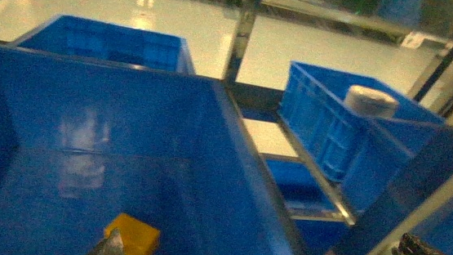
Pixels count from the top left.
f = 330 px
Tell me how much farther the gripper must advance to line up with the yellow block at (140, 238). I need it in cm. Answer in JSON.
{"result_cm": 25.7}
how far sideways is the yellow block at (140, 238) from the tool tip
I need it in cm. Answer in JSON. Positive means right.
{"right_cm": -12.2}
